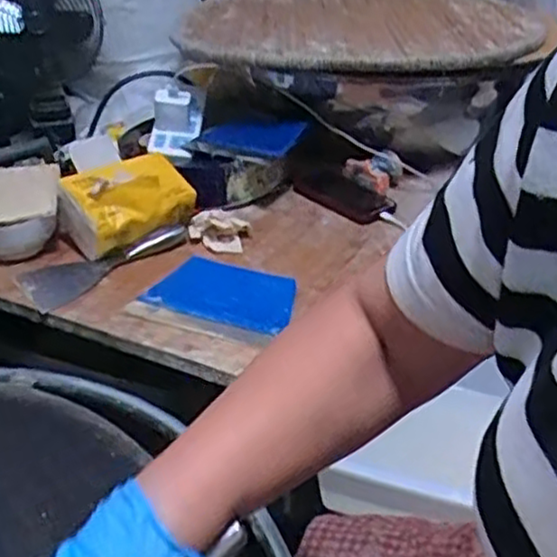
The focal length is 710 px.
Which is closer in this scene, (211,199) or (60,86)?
(211,199)

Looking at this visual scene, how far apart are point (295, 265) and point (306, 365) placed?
0.49 meters

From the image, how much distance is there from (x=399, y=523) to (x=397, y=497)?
216 mm

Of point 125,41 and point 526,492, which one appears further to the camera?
point 125,41

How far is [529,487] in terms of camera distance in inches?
11.42

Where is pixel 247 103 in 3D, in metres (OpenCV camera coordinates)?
(-0.050, -0.286, 1.152)

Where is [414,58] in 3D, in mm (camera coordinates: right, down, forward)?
(184, -297, 947)

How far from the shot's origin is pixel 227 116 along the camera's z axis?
3.705 feet

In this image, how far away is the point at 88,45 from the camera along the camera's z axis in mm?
1183

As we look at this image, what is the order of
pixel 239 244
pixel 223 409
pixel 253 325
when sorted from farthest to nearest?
pixel 239 244 > pixel 253 325 > pixel 223 409

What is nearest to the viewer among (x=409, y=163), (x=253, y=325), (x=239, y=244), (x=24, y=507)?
(x=24, y=507)

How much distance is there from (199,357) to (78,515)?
213 millimetres

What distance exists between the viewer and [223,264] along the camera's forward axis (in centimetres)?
89.1

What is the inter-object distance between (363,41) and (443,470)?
0.60 metres

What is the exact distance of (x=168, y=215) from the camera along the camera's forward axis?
928mm

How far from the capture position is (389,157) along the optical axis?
106.4 cm

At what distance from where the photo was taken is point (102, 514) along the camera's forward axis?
0.36 m

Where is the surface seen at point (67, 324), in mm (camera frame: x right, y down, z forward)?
(-239, 52, 809)

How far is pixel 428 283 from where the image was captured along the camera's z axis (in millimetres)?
376

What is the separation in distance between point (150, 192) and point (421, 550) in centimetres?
53.9

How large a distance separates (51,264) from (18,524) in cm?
41.8

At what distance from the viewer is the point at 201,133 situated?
3.644ft

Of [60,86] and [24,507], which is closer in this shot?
[24,507]
